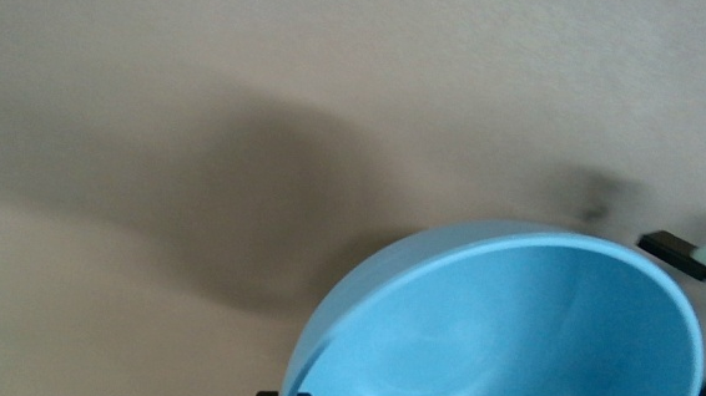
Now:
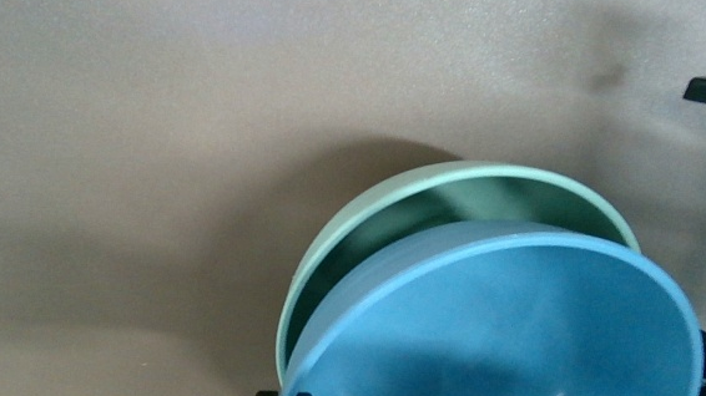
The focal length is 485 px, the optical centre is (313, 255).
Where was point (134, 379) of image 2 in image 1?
[257, 365]
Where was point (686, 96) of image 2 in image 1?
[640, 245]
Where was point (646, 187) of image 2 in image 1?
hidden
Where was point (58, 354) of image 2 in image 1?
[211, 344]
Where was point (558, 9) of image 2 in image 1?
[568, 172]
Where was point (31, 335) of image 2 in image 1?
[198, 331]
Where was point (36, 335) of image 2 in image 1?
[201, 331]
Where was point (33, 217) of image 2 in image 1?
[217, 261]
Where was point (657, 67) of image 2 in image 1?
[631, 210]
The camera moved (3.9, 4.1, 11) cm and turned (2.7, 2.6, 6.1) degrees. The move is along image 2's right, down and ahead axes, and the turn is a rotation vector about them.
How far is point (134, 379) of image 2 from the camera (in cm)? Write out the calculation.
Match in image 1: (257, 365)
Lens distortion: small
Corrected for the turn = (257, 365) rotated by (-2.7, -2.6, -6.1) degrees = (247, 397)
Parallax in x = 247 - 134 = 113 px
Pixels from centre = 247 - 313 = -66 px
Depth = (focal length * move right - pixels from centre * move ahead) / parallax = (485 * 3.9 - (-66) * 11) / 113 = (1891.5 - (-726)) / 113 = 2617.5 / 113 = 23.2 cm
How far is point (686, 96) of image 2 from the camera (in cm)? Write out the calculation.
Match in image 1: (640, 245)
Lens distortion: small
Corrected for the turn = (640, 245) rotated by (-2.7, -2.6, -6.1) degrees = (607, 235)
Parallax in y = 235 - 96 = 139 px
Pixels from centre = 235 - 255 = -20 px
Depth = (focal length * move down - pixels from centre * move ahead) / parallax = (485 * 4.1 - (-20) * 11) / 139 = (1988.5 - (-220)) / 139 = 2208.5 / 139 = 15.9 cm
